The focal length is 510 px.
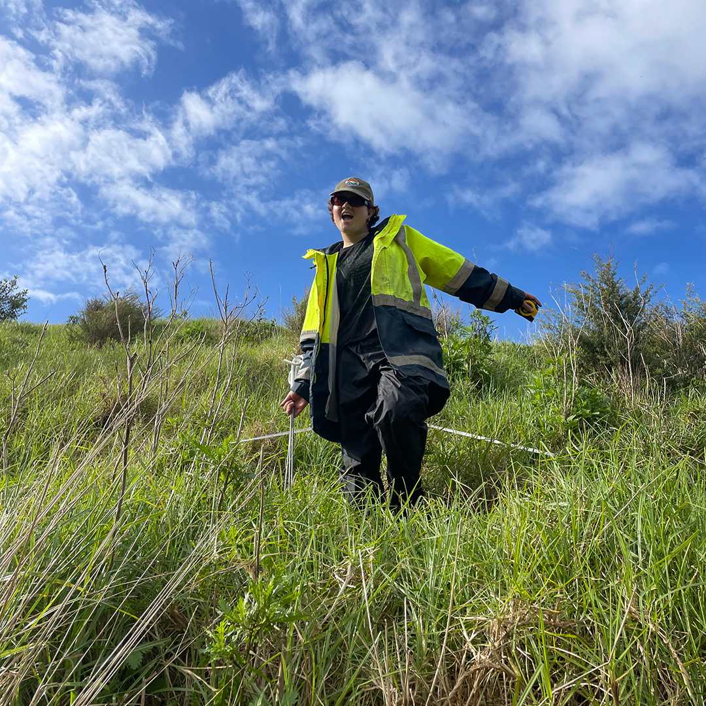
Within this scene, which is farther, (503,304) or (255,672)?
(503,304)

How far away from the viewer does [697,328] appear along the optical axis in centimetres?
682

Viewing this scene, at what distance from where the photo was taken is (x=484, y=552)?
227cm

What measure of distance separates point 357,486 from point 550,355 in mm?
4675

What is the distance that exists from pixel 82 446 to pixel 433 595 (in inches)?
149

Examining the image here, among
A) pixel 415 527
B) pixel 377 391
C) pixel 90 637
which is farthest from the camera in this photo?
pixel 377 391

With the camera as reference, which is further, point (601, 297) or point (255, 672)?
point (601, 297)

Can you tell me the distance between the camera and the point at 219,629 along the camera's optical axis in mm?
1565

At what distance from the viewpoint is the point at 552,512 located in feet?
8.39

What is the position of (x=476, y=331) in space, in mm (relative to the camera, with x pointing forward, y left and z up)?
(6949, -1689, 300)

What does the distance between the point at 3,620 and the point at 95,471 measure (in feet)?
3.83

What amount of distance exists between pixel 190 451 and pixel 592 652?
259cm

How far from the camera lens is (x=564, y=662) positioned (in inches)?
71.9

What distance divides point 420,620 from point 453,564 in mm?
353

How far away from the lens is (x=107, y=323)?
10438mm

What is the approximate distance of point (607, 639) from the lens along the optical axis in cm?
175

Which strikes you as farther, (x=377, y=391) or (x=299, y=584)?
(x=377, y=391)

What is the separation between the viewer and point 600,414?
4453mm

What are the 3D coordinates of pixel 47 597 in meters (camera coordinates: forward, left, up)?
(1.93, 1.16, -0.93)

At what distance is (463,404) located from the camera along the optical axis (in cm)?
534

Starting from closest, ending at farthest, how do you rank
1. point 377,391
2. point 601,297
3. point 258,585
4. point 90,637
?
point 258,585 → point 90,637 → point 377,391 → point 601,297

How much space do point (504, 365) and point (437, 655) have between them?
18.3 feet

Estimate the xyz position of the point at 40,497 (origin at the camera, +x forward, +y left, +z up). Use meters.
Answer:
(1.66, 1.02, -0.47)
